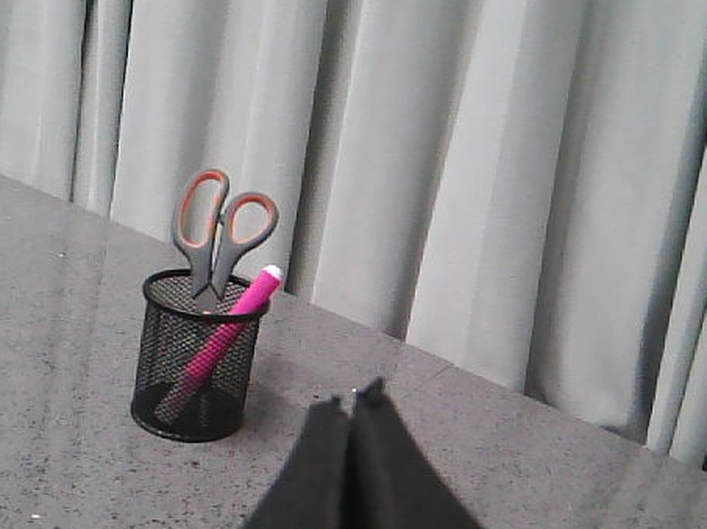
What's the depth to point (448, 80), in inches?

About 29.7 in

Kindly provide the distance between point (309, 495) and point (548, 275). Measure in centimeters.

About 69.1 cm

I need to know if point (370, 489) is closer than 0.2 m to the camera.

Yes

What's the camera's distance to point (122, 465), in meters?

About 0.489 m

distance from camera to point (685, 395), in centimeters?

About 68.2 cm

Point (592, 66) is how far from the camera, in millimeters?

About 704 mm

